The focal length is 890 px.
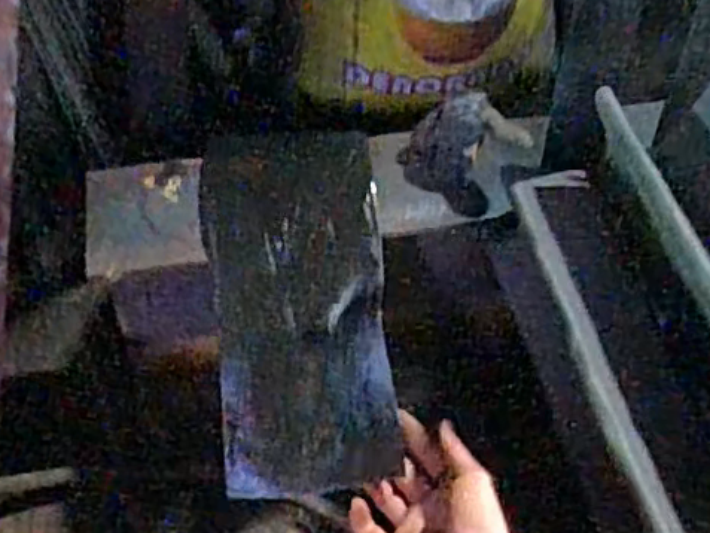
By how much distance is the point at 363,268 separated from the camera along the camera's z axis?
2.068ft

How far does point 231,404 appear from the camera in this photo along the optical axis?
0.610 meters

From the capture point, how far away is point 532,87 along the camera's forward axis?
91.5 cm

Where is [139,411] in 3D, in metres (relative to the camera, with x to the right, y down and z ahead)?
(-0.179, 0.121, 0.749)

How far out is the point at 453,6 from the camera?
0.837 m

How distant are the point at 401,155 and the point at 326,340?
15.7 cm

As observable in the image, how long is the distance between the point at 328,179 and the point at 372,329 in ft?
0.406

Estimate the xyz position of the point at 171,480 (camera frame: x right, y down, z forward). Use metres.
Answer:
(-0.149, 0.174, 0.733)

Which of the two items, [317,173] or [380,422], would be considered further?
[317,173]

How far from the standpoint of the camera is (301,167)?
68.2cm

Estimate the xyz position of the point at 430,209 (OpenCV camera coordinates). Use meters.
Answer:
(0.056, -0.043, 0.662)

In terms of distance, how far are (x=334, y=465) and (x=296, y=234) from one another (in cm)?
16.5

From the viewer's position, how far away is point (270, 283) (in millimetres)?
630

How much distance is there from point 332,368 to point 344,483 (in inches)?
3.05

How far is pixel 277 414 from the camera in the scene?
61.0 cm

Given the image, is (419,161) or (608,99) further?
(419,161)

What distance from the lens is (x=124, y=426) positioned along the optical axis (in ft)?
2.447

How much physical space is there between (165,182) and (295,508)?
278 millimetres

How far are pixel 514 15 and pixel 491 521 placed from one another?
529mm

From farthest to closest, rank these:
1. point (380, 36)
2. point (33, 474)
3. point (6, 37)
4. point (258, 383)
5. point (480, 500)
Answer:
1. point (380, 36)
2. point (33, 474)
3. point (258, 383)
4. point (480, 500)
5. point (6, 37)

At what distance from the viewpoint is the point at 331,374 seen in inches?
24.28

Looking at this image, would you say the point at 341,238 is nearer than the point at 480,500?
No

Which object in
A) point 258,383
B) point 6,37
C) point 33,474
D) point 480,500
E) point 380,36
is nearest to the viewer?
point 6,37
